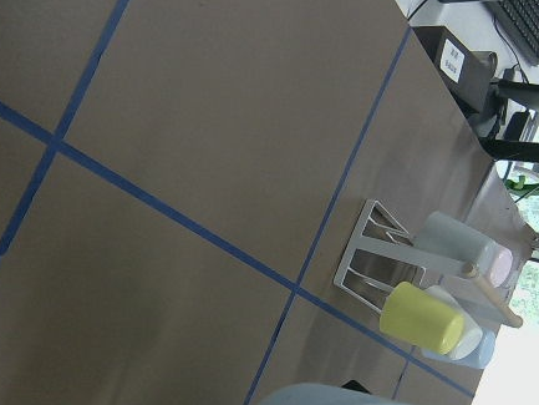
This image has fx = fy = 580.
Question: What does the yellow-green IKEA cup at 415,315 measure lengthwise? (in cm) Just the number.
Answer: 9.7

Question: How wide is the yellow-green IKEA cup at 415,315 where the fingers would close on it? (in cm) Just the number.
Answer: 6.3

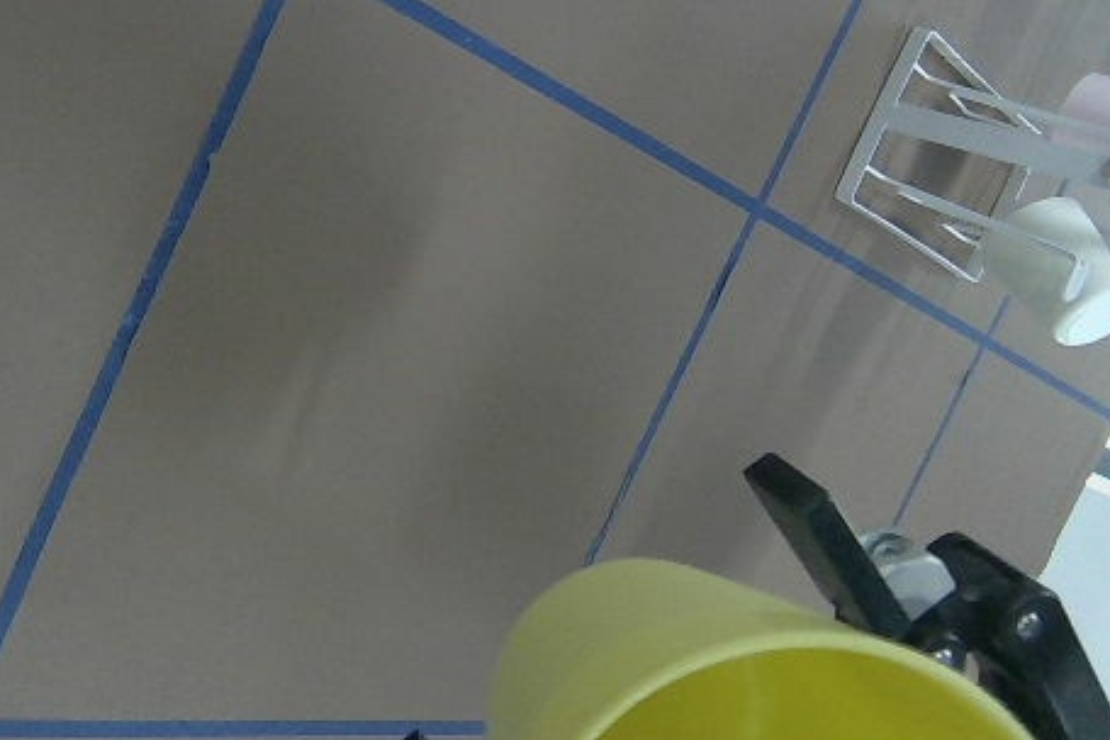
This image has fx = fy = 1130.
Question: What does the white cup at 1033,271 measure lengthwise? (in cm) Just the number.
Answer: 10.3

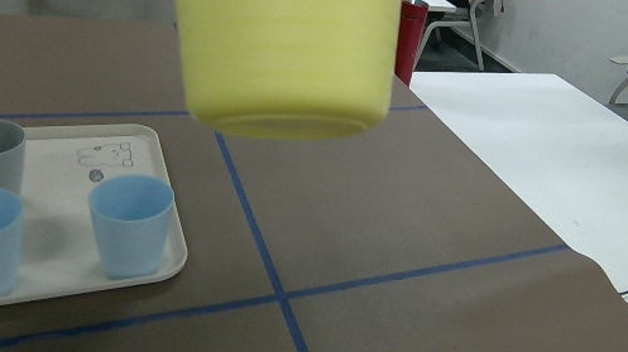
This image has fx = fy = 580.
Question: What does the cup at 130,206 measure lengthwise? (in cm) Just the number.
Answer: 9.8

